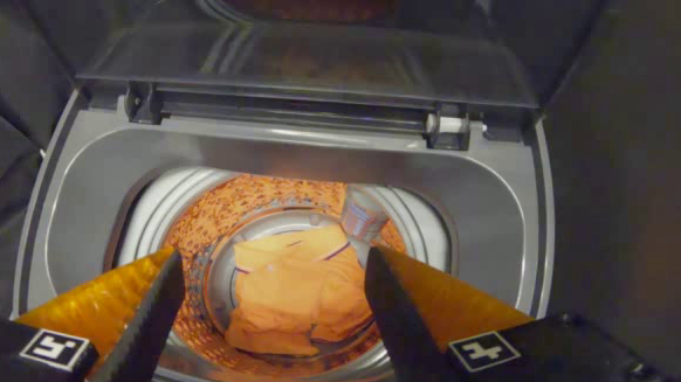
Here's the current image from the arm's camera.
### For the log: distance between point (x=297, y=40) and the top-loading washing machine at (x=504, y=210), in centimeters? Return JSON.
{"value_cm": 17.8}

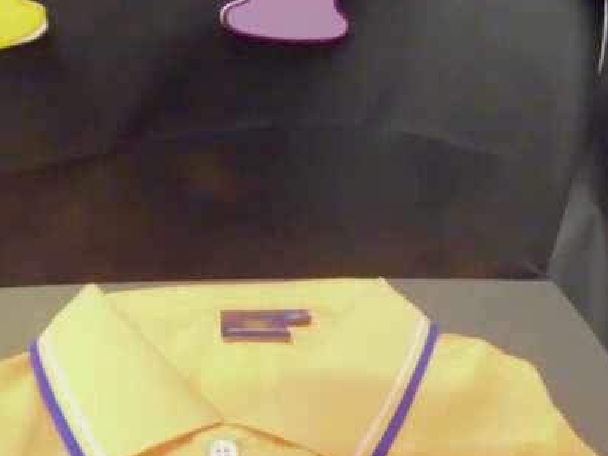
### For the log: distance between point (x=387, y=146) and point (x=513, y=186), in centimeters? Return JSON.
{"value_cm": 18.0}

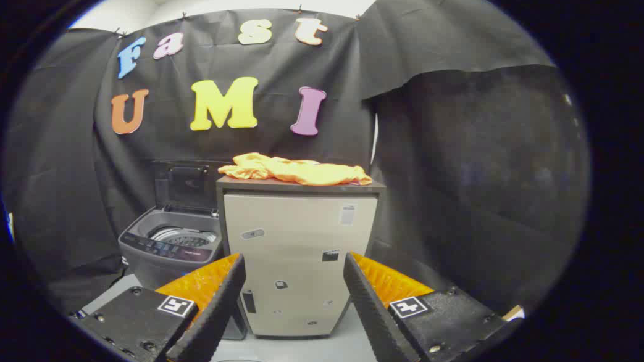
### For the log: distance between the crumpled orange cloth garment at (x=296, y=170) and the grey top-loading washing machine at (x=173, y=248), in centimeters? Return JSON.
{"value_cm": 47.1}

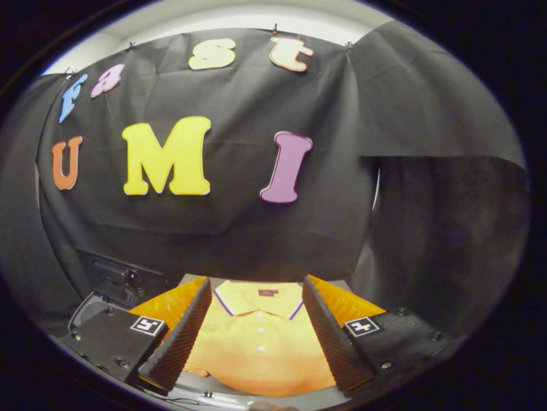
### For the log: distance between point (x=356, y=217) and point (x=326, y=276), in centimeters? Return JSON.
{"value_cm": 31.9}

